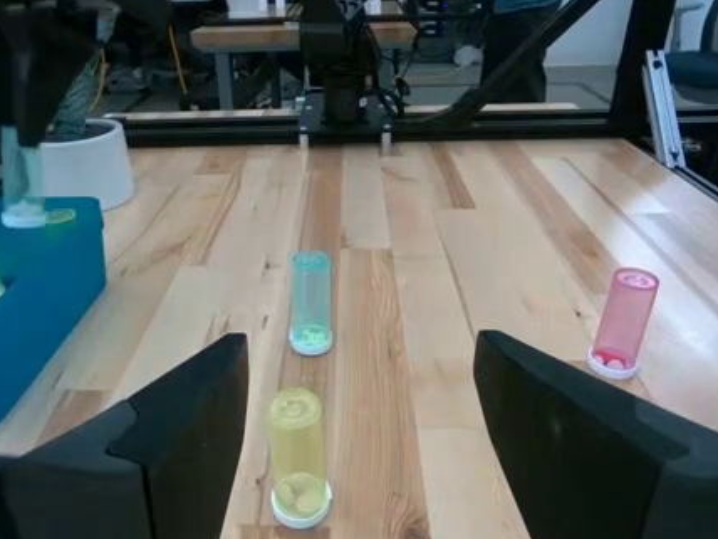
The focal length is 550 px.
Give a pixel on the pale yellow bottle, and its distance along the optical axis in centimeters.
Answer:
(299, 457), 22.6 centimeters

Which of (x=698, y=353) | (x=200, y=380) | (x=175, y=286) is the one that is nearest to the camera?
(x=200, y=380)

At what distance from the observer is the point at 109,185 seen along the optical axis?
54.3cm

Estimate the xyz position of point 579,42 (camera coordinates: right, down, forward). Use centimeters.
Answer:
(181.1, -187.1, 458.5)

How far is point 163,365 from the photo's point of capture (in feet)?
1.10

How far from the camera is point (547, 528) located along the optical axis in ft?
0.27

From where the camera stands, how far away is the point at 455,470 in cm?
27.4

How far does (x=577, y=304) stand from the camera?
0.40 metres

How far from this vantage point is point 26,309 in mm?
299

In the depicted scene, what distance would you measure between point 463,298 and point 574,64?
493.0 centimetres

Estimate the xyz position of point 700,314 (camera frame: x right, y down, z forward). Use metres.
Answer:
(0.237, 0.031, 0.395)

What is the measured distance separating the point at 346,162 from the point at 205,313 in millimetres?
343

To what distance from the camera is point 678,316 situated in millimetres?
393

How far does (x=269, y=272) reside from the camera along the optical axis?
439mm

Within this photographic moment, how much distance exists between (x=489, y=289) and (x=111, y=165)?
1.280 ft

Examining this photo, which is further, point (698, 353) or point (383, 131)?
point (383, 131)

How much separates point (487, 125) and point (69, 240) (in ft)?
1.87

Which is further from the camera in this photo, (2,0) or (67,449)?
(2,0)
